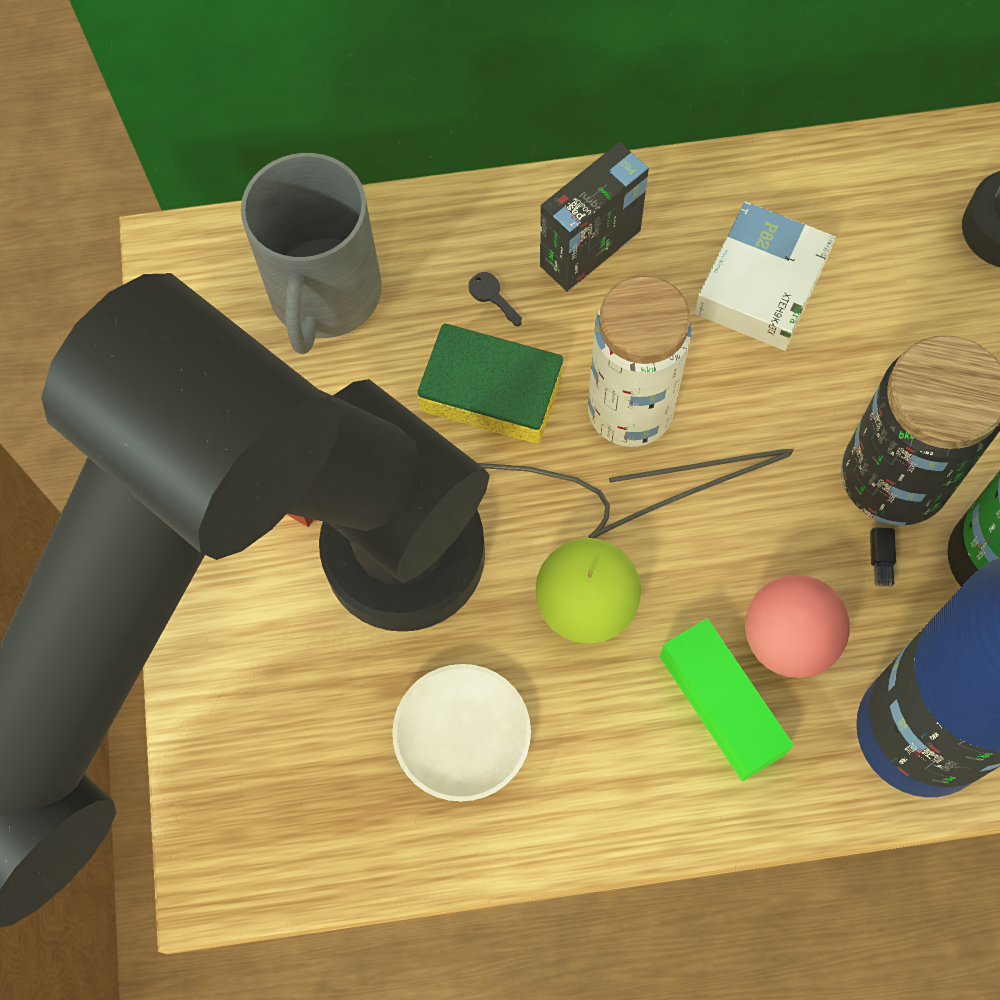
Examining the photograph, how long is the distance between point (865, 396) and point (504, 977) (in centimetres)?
87.9

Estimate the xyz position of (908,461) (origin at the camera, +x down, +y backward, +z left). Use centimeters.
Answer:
(-2.4, -90.4, -25.4)

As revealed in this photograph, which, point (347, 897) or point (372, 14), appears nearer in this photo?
point (347, 897)

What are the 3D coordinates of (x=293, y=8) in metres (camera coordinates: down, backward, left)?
(-0.379, -1.124, 0.159)

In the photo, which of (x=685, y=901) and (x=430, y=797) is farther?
(x=685, y=901)

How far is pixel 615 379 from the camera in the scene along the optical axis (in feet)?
3.059

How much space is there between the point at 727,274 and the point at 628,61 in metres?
0.296

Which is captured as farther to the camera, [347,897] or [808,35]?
[808,35]

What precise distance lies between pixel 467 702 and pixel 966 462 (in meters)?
0.353

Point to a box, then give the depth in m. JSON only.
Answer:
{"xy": [592, 216], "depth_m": 1.003}

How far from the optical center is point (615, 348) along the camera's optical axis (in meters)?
0.901

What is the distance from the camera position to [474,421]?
1.027m

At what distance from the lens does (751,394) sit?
104.2 centimetres

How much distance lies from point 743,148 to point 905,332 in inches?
7.55

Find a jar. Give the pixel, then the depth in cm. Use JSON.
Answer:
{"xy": [923, 430], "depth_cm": 87.1}

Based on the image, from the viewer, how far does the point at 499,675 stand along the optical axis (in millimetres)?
953

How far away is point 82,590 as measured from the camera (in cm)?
63.6

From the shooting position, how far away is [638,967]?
1.624 m

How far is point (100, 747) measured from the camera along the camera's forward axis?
1688 mm
